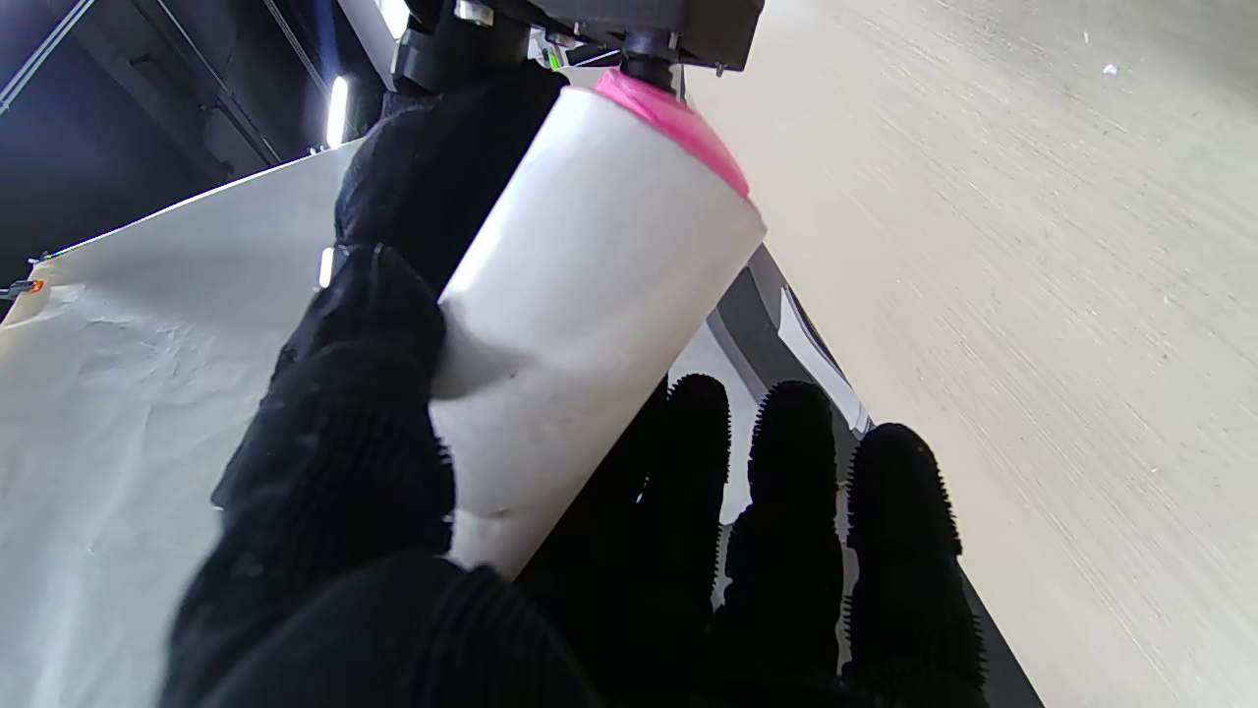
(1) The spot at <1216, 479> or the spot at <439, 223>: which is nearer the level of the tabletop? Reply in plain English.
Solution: Of the spot at <1216, 479> and the spot at <439, 223>, the spot at <1216, 479> is lower.
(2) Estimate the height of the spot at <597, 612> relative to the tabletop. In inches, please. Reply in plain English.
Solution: The spot at <597, 612> is 9.0 inches above the tabletop.
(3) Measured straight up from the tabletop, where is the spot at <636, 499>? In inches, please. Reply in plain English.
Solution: Relative to the tabletop, the height of the spot at <636, 499> is 8.5 inches.
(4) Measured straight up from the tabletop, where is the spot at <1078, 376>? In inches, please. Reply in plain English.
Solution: Measured up from the tabletop, the spot at <1078, 376> is at 0.0 inches.
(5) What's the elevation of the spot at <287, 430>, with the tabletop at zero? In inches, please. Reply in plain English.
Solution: The spot at <287, 430> is 9.8 inches above the tabletop.
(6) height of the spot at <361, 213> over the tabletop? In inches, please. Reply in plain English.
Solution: The spot at <361, 213> is 10.5 inches above the tabletop.
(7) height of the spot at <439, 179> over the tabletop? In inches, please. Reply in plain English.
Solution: The spot at <439, 179> is 9.5 inches above the tabletop.
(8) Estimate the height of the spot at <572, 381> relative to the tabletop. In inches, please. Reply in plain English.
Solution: The spot at <572, 381> is 8.6 inches above the tabletop.
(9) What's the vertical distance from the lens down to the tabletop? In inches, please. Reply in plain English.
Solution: The camera is 8.2 inches above the tabletop.
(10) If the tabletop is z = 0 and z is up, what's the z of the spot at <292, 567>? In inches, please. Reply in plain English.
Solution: The spot at <292, 567> is 9.8 inches above the tabletop.
